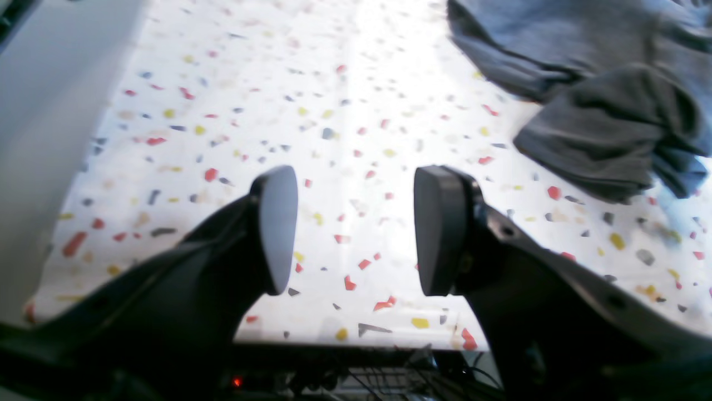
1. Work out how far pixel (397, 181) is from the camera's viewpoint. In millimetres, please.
Approximately 275 mm
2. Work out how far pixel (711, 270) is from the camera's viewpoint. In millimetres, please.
Approximately 249 mm
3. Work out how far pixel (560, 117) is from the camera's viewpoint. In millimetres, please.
Approximately 291 mm
